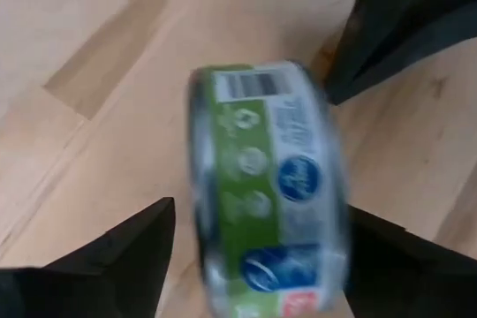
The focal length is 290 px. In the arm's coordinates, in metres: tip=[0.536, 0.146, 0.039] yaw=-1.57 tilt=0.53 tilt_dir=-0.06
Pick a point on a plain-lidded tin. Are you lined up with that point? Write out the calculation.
Plain-lidded tin: pixel (268, 182)
Going straight down, the gripper lands at: (251, 208)
Error right in the picture: about -0.001 m
Error up in the picture: about 0.006 m
Picture right, in the arm's axes = (cos(yaw), sin(yaw)) = (cos(-1.57), sin(-1.57)) = (0.001, -1.000)
Picture up, in the arm's axes = (-sin(yaw), cos(yaw)) = (1.000, 0.001)
Move = error right * picture right + error up * picture up = -0.001 * (0.001, -1.000) + 0.006 * (1.000, 0.001) = (0.006, 0.001) m
New position = tip + move = (0.536, 0.146) + (0.006, 0.001) = (0.542, 0.147) m
Distance to move = sqrt(0.006^2 + 0.001^2) = 0.006 m
Lined up (within 0.02 m)? 0.006 < 0.02, so yes
